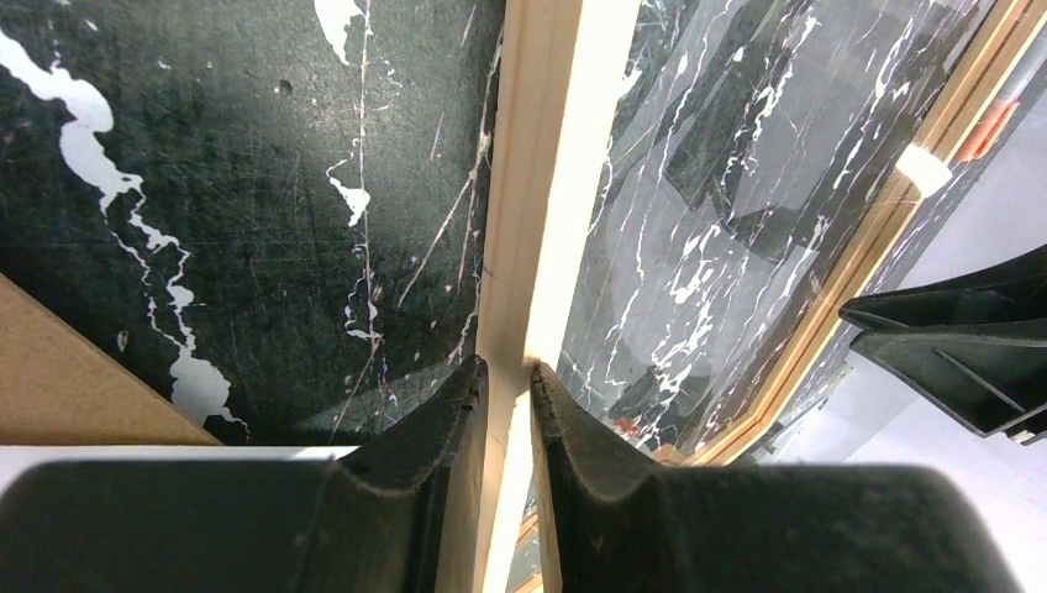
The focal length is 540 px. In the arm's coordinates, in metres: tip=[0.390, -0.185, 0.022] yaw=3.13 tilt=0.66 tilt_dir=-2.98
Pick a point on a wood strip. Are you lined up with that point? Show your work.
Wood strip: at (568, 36)
Going straight down, the gripper lands at: (505, 365)
Gap right in the image: about 0.015 m
Gap up in the image: about 0.084 m
Image right, in the arm's axes = (cos(yaw), sin(yaw)) = (cos(3.13), sin(3.13)) = (-1.000, 0.012)
Image up, in the arm's axes = (-sin(yaw), cos(yaw)) = (-0.012, -1.000)
Move = gap right * image right + gap up * image up = 0.015 * (-1.000, 0.012) + 0.084 * (-0.012, -1.000) = (-0.016, -0.084) m
New position = tip + move = (0.390, -0.185) + (-0.016, -0.084) = (0.374, -0.269) m
Length of the move = sqrt((-0.016)^2 + (-0.084)^2) = 0.086 m
Lined up (within 0.02 m)? 0.086 >= 0.02, so no
